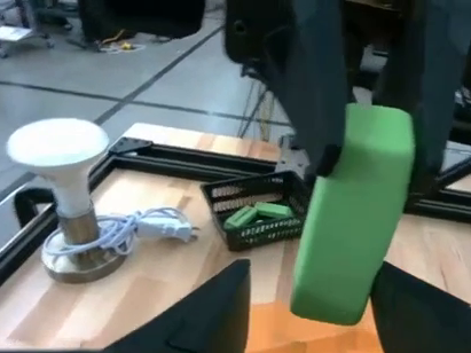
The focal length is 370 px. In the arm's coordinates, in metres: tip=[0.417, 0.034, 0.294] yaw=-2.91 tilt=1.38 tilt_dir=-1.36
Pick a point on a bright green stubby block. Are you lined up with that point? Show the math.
Bright green stubby block: pixel (351, 212)
Where the gripper would land, going straight down: (310, 274)
Gap right in the image ≈ 0.006 m
Gap up in the image ≈ -0.006 m, ignoring height (the point only appears above the landing spot because of the viewpoint)
Image right, in the arm's axes = (cos(yaw), sin(yaw)) = (cos(-2.91), sin(-2.91)) = (-0.973, -0.230)
Image up, in the arm's axes = (-sin(yaw), cos(yaw)) = (0.230, -0.973)
Move = gap right · image right + gap up · image up = 0.006 · (-0.973, -0.230) + (-0.006) · (0.230, -0.973) = (-0.007, 0.004) m
New position = tip + move = (0.417, 0.034) + (-0.007, 0.004) = (0.410, 0.038) m
Length of the move = √((-0.007)² + 0.004²) = 0.008 m
Lined up (within 0.02 m)? 0.008 < 0.02, so yes
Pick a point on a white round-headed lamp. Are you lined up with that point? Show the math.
White round-headed lamp: pixel (67, 172)
Where the gripper would land, going straight down: (310, 274)
Gap right in the image ≈ -0.212 m
Gap up in the image ≈ 0.256 m
Image right, in the arm's axes = (cos(yaw), sin(yaw)) = (cos(-2.91), sin(-2.91)) = (-0.973, -0.230)
Image up, in the arm's axes = (-sin(yaw), cos(yaw)) = (0.230, -0.973)
Move = gap right · image right + gap up · image up = -0.212 · (-0.973, -0.230) + 0.256 · (0.230, -0.973) = (0.265, -0.200) m
New position = tip + move = (0.417, 0.034) + (0.265, -0.200) = (0.682, -0.166) m
Length of the move = √(0.265² + (-0.200)²) = 0.332 m
Lined up (within 0.02 m)? 0.332 ≥ 0.02, so no
